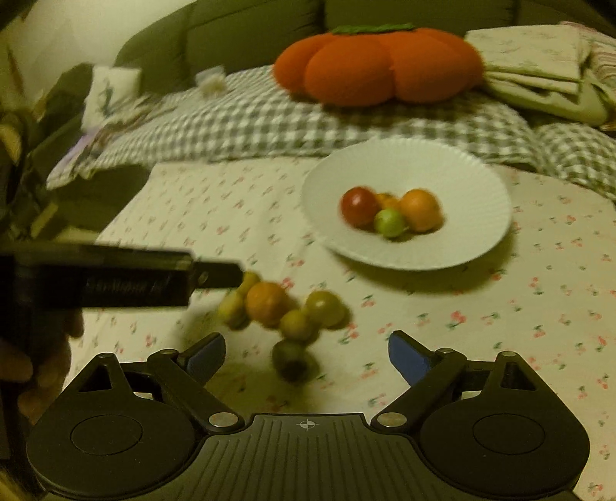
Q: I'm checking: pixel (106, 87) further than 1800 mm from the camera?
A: no
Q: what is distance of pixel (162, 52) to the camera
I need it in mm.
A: Somewhere near 843 mm.
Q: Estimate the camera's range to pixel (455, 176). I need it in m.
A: I'd say 0.284 m.
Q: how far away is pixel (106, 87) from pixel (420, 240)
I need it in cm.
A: I get 146.2 cm.
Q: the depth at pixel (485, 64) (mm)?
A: Estimated at 373 mm.
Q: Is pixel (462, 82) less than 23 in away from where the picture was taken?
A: yes
